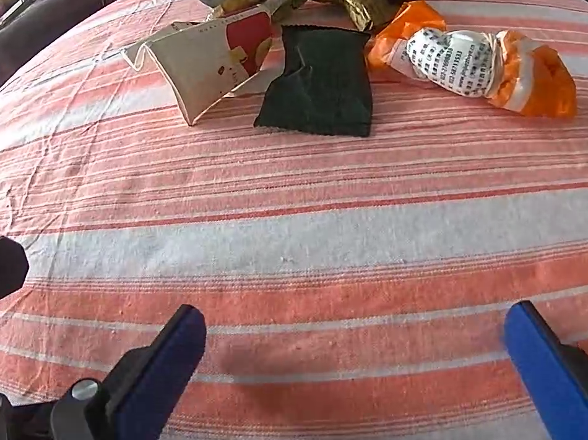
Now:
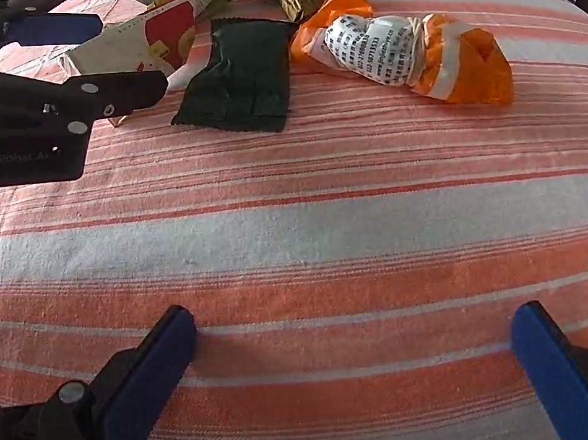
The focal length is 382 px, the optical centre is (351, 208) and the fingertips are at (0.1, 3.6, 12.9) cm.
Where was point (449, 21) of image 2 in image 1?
[520, 37]
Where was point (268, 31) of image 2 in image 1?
[342, 39]
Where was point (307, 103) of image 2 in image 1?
[388, 111]
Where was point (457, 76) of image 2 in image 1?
[531, 90]
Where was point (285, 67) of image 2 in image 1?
[365, 75]
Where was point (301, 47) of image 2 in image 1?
[380, 57]
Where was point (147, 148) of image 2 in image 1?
[228, 148]
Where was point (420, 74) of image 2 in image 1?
[498, 87]
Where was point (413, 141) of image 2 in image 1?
[492, 150]
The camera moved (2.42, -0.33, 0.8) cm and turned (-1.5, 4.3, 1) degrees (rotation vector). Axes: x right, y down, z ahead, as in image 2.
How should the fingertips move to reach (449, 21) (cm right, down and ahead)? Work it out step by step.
Same point in image 1: (520, 37)
Lens distortion: too large to triangulate
Estimated depth ~ 15.2 cm
Right of the camera ~ 4.4 cm
Down from the camera ~ -8.4 cm
From the fingertips = (right, down, depth) - fingertips = (4.4, -8.4, 15.2) - (0.1, 3.6, 12.9) = (4.3, -12.0, 2.3) cm
Would the fingertips close on that exact spot? no
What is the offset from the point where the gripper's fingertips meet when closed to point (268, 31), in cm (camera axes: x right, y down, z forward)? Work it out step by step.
Same point in image 1: (342, 39)
Lens distortion: too large to triangulate
Estimated depth ~ 18.6 cm
Right of the camera ~ -4.5 cm
Down from the camera ~ -9.5 cm
From the fingertips = (right, down, depth) - fingertips = (-4.5, -9.5, 18.6) - (0.1, 3.6, 12.9) = (-4.6, -13.1, 5.7) cm
Would the fingertips close on that exact spot? no
